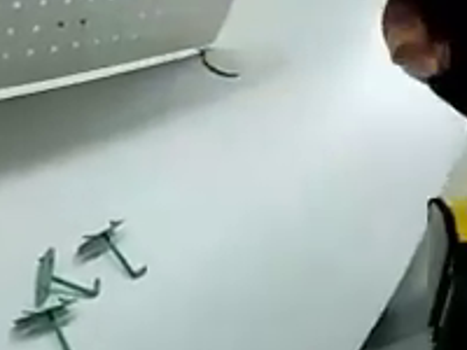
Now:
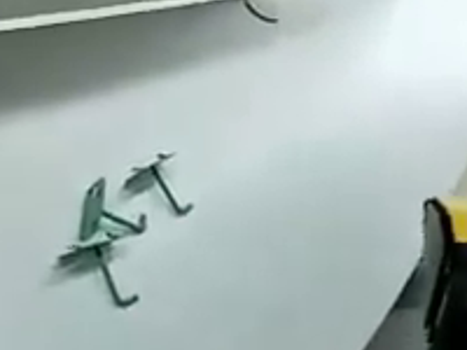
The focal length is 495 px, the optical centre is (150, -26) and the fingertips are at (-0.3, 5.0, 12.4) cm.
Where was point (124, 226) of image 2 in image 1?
[76, 291]
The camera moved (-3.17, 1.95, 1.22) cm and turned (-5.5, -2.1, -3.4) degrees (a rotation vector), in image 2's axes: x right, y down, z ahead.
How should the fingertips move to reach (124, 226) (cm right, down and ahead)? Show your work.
In image 1: (76, 291)
Lens distortion: too large to triangulate
Depth ≈ 28.4 cm
Right of the camera ≈ -1.7 cm
Down from the camera ≈ 15.9 cm
Offset = (right, down, depth) − fingertips = (-1.7, 15.9, 28.4) − (-0.3, 5.0, 12.4) = (-1.4, 10.9, 16.0) cm
Between the fingers? no
